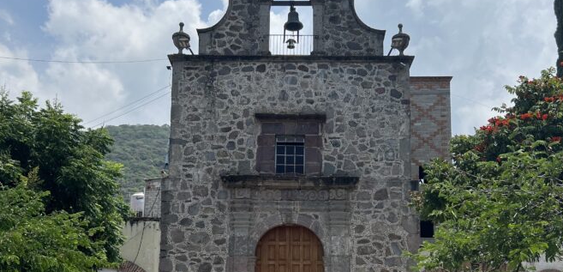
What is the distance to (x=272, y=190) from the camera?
15839mm

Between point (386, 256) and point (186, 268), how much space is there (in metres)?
4.41

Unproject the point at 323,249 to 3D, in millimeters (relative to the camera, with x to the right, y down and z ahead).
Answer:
(924, 2488, 15645)

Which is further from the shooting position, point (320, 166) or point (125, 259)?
point (125, 259)

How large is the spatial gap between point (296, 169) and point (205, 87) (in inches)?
112

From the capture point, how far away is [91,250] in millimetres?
13644

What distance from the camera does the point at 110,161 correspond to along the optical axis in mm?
17060

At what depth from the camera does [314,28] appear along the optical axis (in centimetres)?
1664

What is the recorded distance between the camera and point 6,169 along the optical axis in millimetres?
14113

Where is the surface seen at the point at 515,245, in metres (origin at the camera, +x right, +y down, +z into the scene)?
(3.39, 1.59, 10.26)

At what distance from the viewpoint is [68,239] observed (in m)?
12.1

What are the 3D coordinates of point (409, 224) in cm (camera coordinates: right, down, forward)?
(285, 197, 1586)

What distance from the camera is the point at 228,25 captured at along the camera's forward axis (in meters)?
16.7

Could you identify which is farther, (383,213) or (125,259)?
(125,259)

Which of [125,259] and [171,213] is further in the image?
[125,259]

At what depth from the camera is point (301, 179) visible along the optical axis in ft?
51.5

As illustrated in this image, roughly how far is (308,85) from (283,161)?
1.86 m

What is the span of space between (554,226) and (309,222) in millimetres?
6630

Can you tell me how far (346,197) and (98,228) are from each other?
546 centimetres

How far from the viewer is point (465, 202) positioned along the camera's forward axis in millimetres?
11335

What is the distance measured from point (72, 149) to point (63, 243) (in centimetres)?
363
